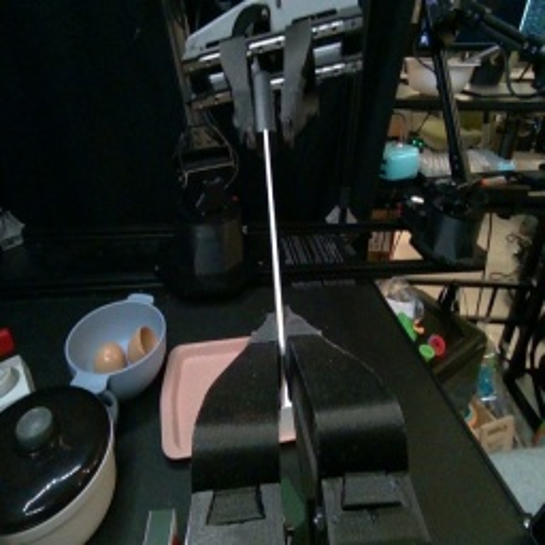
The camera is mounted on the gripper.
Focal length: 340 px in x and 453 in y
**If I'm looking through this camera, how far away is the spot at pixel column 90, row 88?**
67.6 cm.

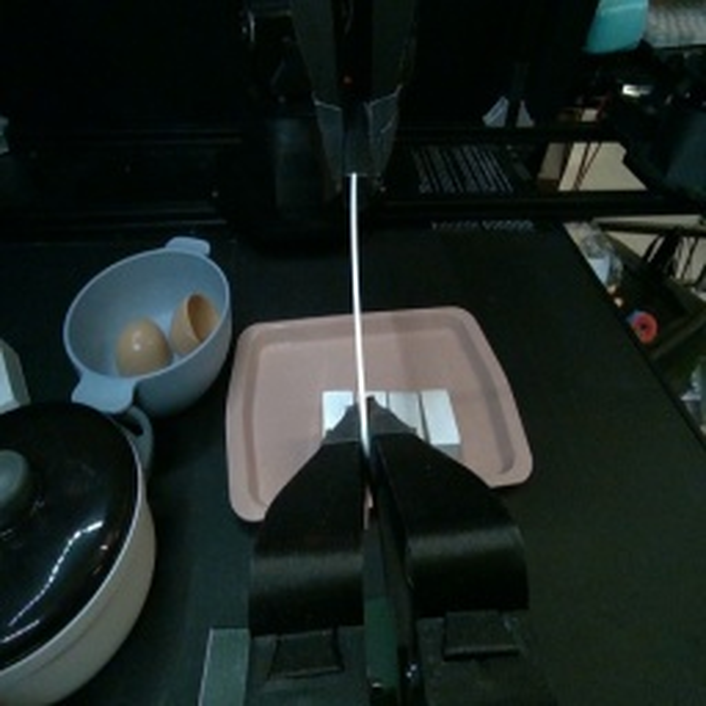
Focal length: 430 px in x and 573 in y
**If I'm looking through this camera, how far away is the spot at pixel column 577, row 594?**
27.4 cm.

